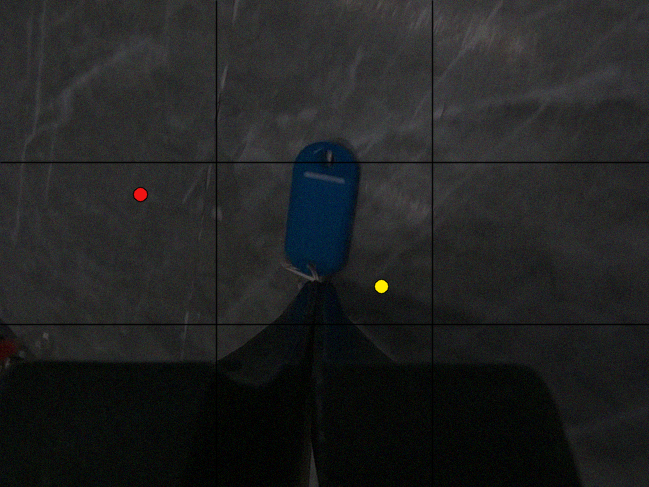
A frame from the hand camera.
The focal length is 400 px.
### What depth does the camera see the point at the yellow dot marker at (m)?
0.142

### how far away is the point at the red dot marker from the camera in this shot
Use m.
0.204

